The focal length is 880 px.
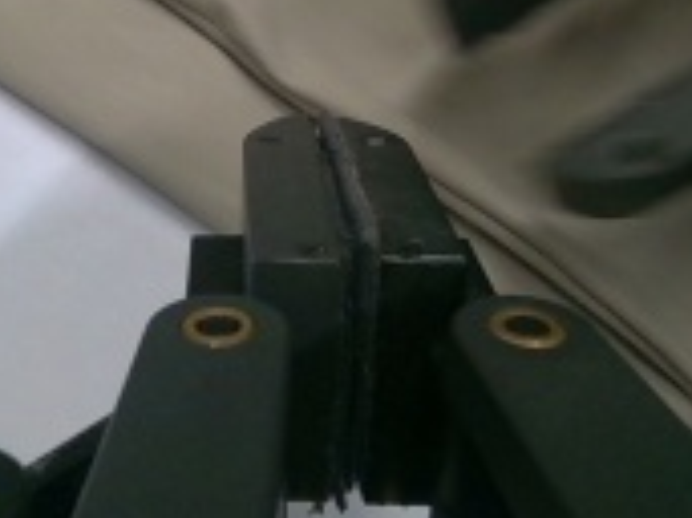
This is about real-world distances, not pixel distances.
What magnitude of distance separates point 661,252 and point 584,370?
0.090 metres

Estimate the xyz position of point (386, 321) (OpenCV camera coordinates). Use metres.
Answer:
(0.003, 0.006, 0.083)

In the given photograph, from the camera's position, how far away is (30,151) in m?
0.117

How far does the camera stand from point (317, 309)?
0.271ft

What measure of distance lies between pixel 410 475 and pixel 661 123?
0.057 m

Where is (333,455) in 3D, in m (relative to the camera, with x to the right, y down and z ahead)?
(-0.001, 0.018, 0.086)

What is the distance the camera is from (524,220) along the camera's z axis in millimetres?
141

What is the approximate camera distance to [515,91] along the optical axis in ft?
0.507

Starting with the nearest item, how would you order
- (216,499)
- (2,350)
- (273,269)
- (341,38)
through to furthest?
(216,499)
(273,269)
(2,350)
(341,38)

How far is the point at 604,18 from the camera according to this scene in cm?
16.8

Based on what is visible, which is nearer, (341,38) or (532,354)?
(532,354)

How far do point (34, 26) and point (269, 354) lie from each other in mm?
77

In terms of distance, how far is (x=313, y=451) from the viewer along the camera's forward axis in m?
0.084

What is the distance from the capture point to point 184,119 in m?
0.126

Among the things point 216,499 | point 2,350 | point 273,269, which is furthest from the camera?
point 2,350

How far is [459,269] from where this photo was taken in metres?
0.081

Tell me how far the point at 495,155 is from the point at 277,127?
0.160 ft

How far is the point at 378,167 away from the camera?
3.84 inches

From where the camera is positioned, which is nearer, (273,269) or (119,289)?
(273,269)

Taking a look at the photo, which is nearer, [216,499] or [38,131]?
[216,499]

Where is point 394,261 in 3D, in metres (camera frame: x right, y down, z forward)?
(0.004, 0.000, 0.081)
